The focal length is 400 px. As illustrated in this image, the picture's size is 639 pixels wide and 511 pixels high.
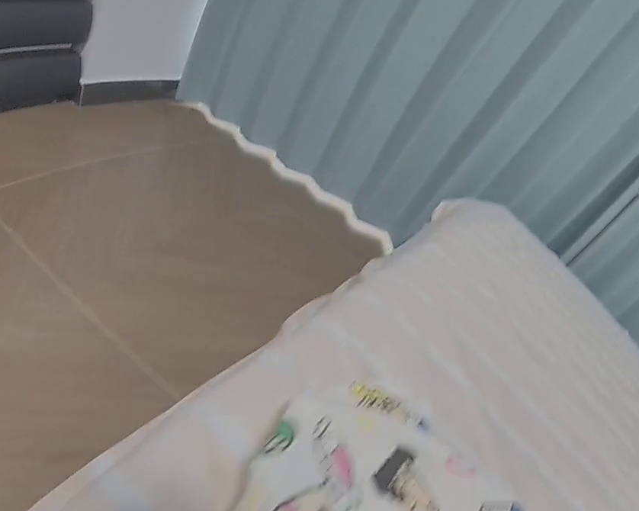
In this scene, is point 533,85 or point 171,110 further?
point 171,110

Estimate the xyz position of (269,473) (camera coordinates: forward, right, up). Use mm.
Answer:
(178, -27, -108)

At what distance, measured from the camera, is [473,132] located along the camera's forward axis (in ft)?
4.133

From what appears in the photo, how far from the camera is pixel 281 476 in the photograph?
0.179 meters

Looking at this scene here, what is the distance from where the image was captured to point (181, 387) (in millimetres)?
700

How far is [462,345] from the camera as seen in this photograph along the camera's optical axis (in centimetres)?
42.3

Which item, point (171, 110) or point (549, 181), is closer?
point (549, 181)

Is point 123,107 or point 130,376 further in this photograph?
point 123,107

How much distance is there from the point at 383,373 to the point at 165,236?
837 mm

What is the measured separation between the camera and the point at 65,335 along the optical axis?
0.669m

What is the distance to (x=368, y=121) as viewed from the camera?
4.704 ft

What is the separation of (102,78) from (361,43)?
0.923 meters

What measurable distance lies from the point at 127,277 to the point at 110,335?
16.9 cm

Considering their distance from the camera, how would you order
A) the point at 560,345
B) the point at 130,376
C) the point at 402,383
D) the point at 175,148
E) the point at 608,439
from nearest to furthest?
1. the point at 402,383
2. the point at 608,439
3. the point at 560,345
4. the point at 130,376
5. the point at 175,148

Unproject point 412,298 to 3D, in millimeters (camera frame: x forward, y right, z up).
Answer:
(450, 107, -47)

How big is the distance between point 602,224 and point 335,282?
0.852 m

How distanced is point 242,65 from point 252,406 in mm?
1605

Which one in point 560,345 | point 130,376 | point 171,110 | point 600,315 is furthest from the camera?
point 171,110

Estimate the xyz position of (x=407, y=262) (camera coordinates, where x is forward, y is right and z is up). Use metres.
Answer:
(0.539, 0.119, -0.007)

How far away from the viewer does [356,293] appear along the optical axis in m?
0.429

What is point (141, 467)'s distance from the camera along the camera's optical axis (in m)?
0.191

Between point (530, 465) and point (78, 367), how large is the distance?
0.720 meters

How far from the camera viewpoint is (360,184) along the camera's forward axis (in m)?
1.533
